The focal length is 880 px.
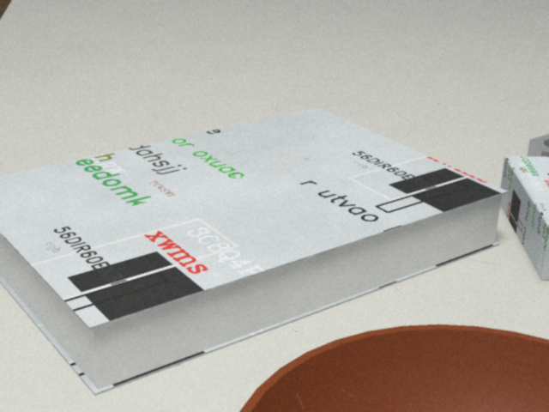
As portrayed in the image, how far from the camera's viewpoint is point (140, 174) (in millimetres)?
428

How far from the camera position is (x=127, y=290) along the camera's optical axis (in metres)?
0.328

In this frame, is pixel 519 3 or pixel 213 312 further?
pixel 519 3

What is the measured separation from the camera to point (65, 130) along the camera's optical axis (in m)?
0.566

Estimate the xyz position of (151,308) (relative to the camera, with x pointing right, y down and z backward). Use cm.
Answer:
(-4.4, 3.7, -31.7)

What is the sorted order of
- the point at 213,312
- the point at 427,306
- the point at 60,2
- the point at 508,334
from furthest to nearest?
the point at 60,2
the point at 427,306
the point at 213,312
the point at 508,334

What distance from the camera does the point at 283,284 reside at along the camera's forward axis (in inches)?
13.98

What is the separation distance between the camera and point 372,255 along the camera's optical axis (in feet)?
1.249

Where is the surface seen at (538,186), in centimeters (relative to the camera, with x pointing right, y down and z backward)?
(12.9, -0.9, -42.8)

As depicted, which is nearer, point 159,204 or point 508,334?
point 508,334

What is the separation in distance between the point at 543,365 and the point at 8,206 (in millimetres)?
238

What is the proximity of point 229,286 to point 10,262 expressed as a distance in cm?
10.2

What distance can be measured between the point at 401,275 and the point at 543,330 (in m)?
0.067

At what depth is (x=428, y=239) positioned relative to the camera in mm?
400

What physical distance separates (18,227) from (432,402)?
19.0 cm

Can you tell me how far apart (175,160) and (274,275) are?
118 millimetres

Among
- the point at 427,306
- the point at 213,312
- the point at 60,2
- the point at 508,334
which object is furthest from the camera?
the point at 60,2

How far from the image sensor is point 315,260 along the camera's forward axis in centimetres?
36.1

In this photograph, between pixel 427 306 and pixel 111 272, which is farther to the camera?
pixel 427 306

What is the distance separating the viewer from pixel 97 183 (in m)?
0.417

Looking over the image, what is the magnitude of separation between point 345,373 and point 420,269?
0.435 ft

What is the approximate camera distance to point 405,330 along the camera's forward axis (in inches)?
11.42

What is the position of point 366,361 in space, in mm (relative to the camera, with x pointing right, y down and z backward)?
(30, 51, -286)
